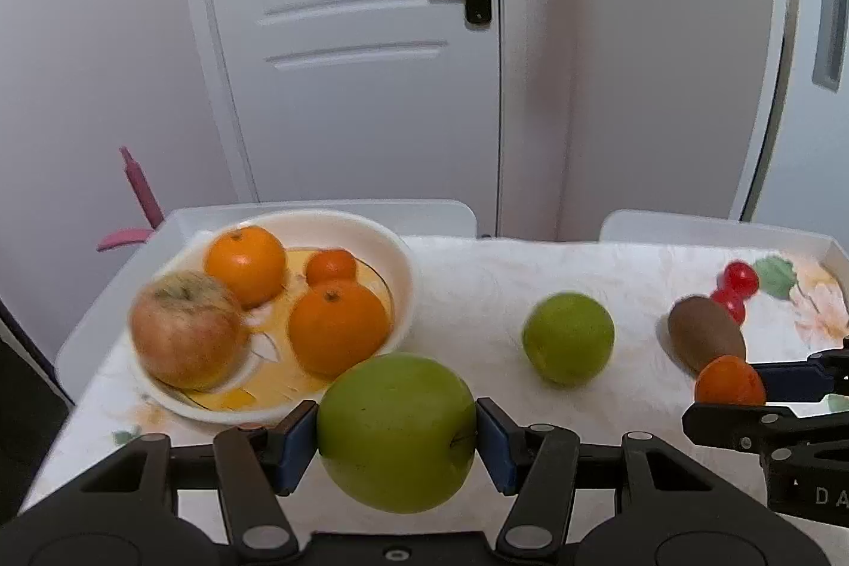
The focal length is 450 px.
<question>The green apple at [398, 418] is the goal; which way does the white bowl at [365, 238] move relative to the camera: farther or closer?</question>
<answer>Closer</answer>
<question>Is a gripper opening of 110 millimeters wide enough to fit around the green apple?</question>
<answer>Yes</answer>
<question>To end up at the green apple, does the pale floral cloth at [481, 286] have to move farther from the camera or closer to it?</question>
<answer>Closer</answer>
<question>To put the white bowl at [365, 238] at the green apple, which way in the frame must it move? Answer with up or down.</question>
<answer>Down</answer>
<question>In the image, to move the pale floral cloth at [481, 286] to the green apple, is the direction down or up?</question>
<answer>Down</answer>
